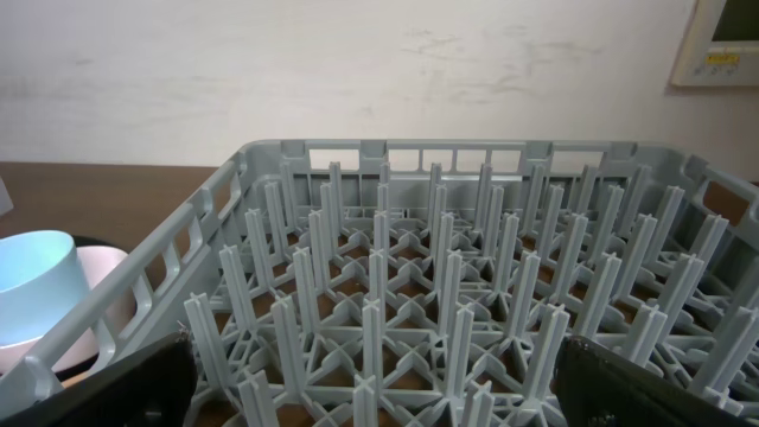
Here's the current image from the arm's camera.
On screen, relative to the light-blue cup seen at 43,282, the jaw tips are lower.
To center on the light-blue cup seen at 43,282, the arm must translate left.
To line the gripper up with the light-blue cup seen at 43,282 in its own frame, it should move 22.5 cm to the left and 7.8 cm down.
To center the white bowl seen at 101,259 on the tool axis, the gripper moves 25.0 cm to the left and 11.1 cm down.
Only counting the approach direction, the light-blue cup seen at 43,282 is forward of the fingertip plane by 14.0 cm.
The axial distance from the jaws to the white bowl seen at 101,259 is 22.4 cm.
